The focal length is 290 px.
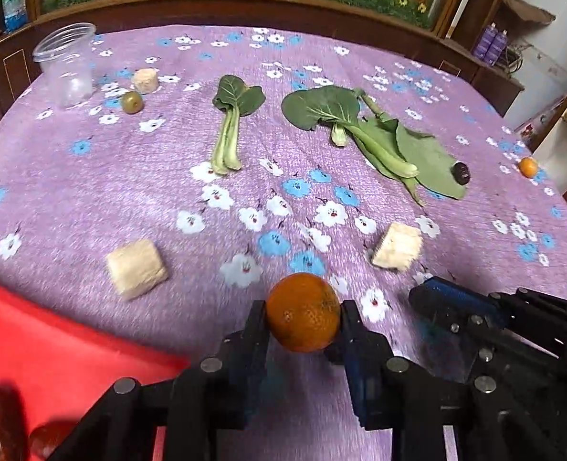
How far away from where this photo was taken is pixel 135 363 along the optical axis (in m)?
0.131

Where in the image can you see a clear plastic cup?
(66,63)

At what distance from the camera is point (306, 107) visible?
0.287 metres

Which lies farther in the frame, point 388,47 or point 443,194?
point 388,47

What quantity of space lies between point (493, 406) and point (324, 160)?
0.231 meters

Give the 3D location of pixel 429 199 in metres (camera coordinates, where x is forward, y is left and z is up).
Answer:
(0.251, -0.137, 0.029)

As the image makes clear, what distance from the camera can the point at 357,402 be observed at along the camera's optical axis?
77mm

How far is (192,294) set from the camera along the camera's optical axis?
0.165 m

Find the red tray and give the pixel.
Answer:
[43,340]

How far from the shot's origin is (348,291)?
0.182m

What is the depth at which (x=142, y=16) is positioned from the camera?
2.587 feet

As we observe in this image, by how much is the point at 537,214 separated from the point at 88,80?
1.961ft

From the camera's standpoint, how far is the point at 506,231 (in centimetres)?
25.3

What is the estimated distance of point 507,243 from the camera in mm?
242

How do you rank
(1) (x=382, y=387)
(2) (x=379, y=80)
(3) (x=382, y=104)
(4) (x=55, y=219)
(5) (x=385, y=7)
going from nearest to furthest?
(1) (x=382, y=387) < (4) (x=55, y=219) < (3) (x=382, y=104) < (2) (x=379, y=80) < (5) (x=385, y=7)

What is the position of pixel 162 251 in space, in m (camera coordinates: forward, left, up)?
(0.177, 0.078, -0.013)

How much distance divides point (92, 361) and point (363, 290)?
0.172 m

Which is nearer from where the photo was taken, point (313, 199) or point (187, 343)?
point (187, 343)

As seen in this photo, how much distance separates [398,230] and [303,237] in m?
0.065
